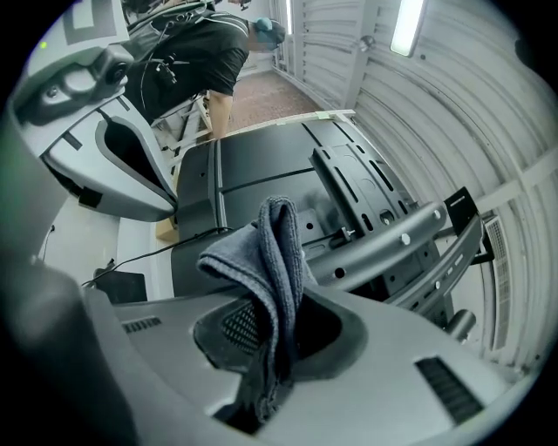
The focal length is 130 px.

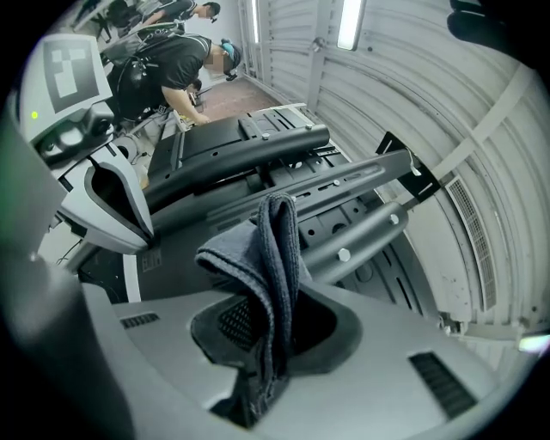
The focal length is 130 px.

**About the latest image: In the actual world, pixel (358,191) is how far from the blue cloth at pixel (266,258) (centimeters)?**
21.6

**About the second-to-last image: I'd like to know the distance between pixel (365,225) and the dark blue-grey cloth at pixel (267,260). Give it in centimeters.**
17.3

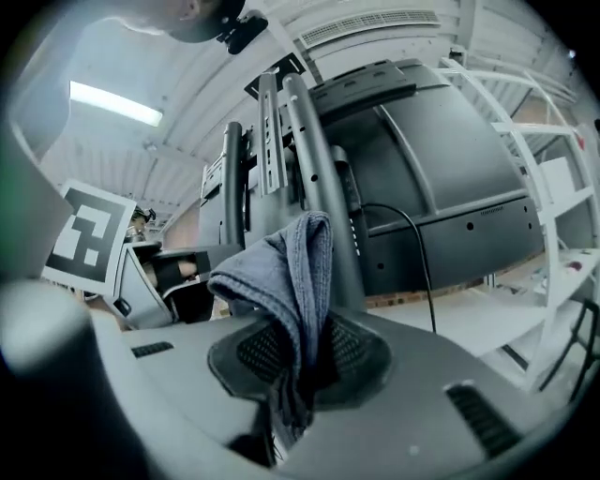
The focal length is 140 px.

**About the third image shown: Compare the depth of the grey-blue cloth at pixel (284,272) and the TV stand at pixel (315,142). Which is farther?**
TV stand

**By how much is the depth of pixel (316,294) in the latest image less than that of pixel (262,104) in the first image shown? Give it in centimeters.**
199.1

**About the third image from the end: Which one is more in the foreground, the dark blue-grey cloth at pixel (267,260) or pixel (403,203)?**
dark blue-grey cloth at pixel (267,260)

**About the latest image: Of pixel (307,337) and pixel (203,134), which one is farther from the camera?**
pixel (203,134)

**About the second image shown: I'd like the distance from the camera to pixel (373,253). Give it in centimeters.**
12.9

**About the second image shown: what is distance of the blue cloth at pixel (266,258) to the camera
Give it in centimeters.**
7.8

